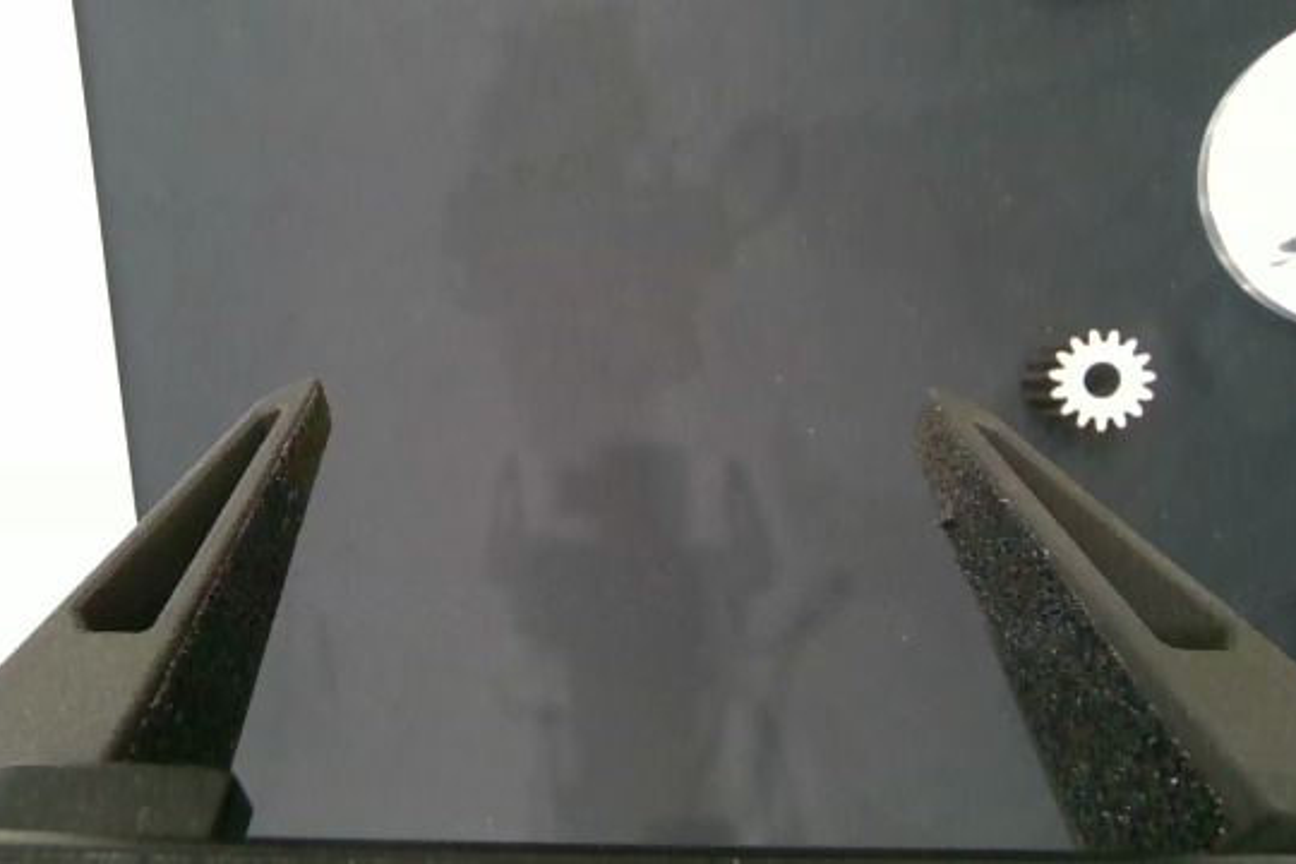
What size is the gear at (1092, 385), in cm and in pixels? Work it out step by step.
Physical size ≈ 4.2 cm
Edge pixels: (1054, 412), (1141, 353)
Size in pixels = √((1141 - 1054)² + (412 - 353)²) = 105 px
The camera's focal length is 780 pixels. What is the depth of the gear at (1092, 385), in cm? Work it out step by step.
Distance = focal length × physical size / size in pixels = 780 × 4.2 / 105 = 31.2 cm
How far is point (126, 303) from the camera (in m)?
0.39
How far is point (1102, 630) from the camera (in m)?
0.08
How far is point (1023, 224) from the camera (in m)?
0.35
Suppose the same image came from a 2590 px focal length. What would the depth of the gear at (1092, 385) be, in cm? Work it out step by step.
Distance = focal length × physical size / size in pixels = 2590 × 4.2 / 105 = 103.6 cm
